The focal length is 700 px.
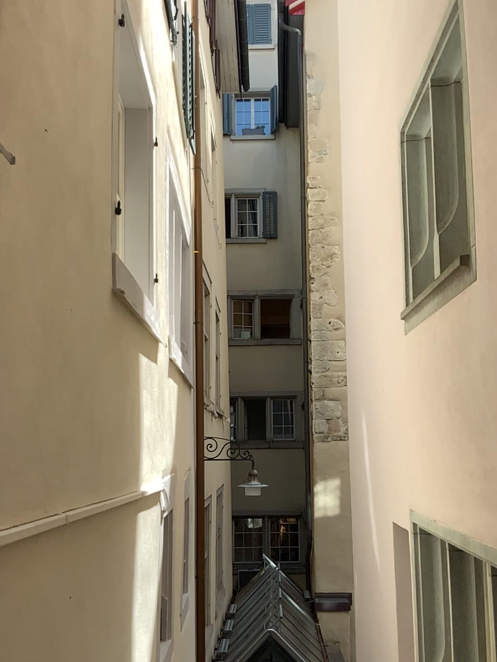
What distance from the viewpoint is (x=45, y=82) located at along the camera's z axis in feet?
7.17

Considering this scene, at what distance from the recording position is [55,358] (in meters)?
2.21

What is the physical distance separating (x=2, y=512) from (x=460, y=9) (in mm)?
2929

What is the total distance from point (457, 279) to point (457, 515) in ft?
3.84

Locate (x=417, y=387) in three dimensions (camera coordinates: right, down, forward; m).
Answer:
(1.05, 0.35, 4.33)

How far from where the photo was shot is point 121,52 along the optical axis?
4326 mm

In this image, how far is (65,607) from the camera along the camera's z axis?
2.26 metres

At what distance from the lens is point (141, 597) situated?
11.4 feet

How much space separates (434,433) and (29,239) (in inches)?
105

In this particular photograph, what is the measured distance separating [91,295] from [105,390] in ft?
1.47

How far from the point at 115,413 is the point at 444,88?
2.49m

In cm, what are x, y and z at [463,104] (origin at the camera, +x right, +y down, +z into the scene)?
(99, -104, 324)

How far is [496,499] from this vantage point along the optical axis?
281 centimetres

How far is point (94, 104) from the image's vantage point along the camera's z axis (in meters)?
2.74

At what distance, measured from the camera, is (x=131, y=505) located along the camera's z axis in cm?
337

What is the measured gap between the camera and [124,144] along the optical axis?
4460 mm

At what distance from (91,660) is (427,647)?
2.75 meters

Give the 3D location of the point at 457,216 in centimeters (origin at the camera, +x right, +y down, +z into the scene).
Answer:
(108, -59, 361)
